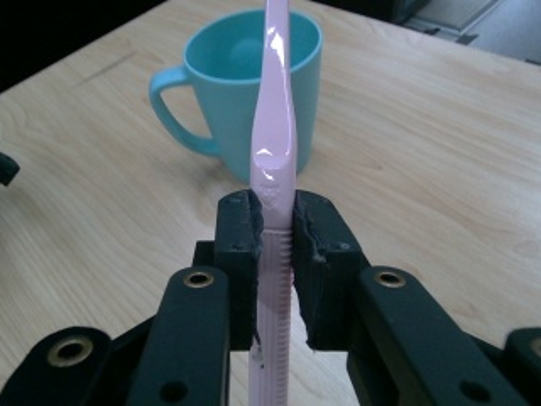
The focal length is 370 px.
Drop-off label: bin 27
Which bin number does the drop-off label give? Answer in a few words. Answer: Bin 27
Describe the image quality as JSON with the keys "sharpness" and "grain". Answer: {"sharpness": "slightly soft", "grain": "some visible"}
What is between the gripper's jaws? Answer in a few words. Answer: A slim pale pink handle
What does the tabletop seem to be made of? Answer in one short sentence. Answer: It seems to be made of light wood or a wood-look laminate.
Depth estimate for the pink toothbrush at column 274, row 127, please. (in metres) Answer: Approximately 0.094 m.
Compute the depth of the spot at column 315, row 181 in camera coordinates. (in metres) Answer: That's 0.286 m.
